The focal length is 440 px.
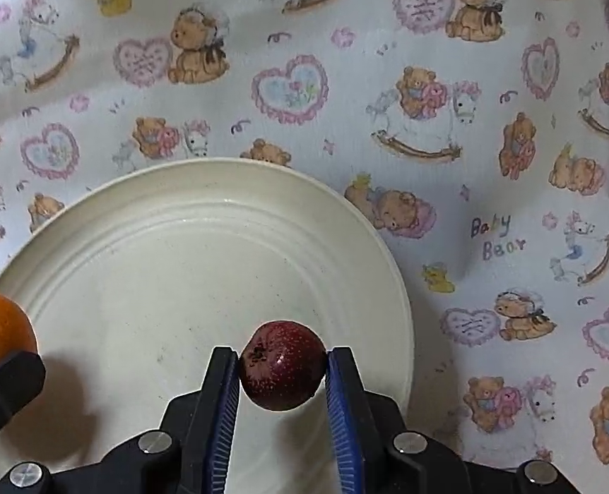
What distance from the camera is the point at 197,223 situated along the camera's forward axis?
0.670ft

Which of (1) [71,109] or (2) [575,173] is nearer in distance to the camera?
(1) [71,109]

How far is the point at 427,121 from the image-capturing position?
0.622 feet

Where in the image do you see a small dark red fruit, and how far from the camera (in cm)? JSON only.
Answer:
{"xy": [282, 365], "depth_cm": 11.0}

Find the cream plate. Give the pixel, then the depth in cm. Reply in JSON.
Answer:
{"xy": [141, 238], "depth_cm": 20.5}

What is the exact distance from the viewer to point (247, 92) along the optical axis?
19.5 cm

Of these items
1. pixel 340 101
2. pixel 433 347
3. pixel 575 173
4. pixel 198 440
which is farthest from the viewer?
pixel 575 173

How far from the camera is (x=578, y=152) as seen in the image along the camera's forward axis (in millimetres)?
214

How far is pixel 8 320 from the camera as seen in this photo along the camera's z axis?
131 millimetres

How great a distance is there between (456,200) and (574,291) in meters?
0.078

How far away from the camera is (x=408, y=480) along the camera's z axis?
0.069 m

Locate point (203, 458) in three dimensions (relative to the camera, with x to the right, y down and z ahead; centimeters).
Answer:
(-1.8, 3.9, 7.2)

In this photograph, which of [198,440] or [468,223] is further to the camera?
[468,223]

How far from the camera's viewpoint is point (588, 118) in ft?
0.668

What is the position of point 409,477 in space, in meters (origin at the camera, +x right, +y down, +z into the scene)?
(0.020, 0.042, 0.070)

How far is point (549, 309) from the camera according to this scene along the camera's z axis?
182 mm

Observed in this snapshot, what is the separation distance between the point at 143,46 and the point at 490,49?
0.160 metres

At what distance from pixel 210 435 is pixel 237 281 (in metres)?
0.107

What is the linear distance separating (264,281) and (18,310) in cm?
10.2
